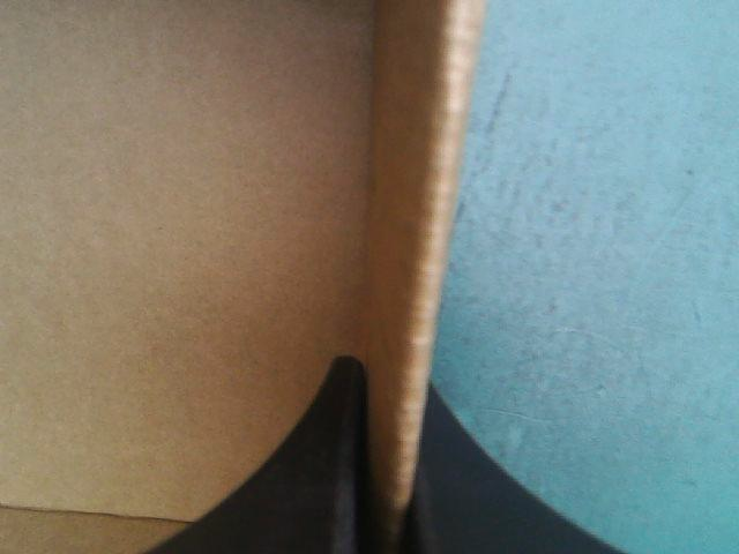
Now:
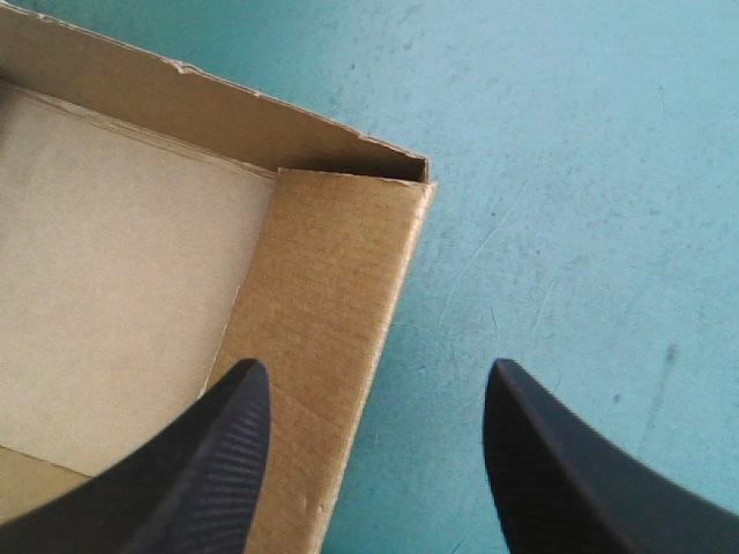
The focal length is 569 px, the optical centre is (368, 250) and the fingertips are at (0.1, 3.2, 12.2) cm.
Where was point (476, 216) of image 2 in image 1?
[665, 177]
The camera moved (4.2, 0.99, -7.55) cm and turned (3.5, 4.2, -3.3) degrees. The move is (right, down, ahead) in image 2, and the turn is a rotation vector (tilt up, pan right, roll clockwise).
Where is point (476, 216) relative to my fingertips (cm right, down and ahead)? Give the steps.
Same point in image 1: (665, 177)
Lens distortion: small
Without the rotation = (665, 177) rotated by (-3.5, -4.2, 3.3) degrees = (615, 229)
Shift in x = 615 − 476 = 139 px
Pixels from centre = 615 − 368 = 247 px
Depth = (focal length × move right − pixels from centre × move ahead) / shift = (569 × 4.2 − 247 × (-7.55)) / 139 = (2389.8 − (-1864.85)) / 139 = 4254.65 / 139 = 30.6 cm
Right of the camera = (x − centre x) × depth / focal length = (476 − 368) × 30.6 / 569 = 5.8 cm
Down from the camera = (y − centre y) × depth / focal length = (216 − 250) × 30.6 / 569 = -1.8 cm
Offset = (right, down, depth) − fingertips = (5.8, -1.8, 30.6) − (0.1, 3.2, 12.2) = (5.7, -5.0, 18.4) cm
Between the fingers? no
